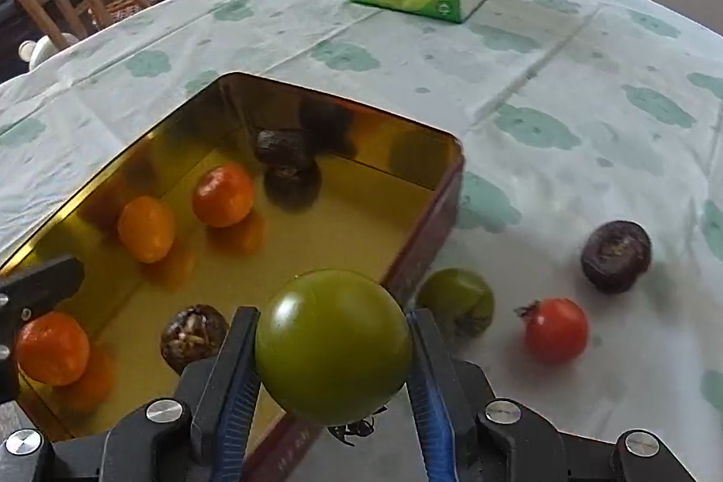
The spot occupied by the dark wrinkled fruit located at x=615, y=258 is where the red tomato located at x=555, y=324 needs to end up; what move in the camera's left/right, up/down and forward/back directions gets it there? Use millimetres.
45 mm right, 26 mm up, 20 mm forward
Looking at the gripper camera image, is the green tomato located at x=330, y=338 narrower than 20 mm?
nope
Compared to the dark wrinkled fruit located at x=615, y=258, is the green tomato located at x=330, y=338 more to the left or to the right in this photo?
left
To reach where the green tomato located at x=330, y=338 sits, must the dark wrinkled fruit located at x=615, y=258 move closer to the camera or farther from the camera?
closer
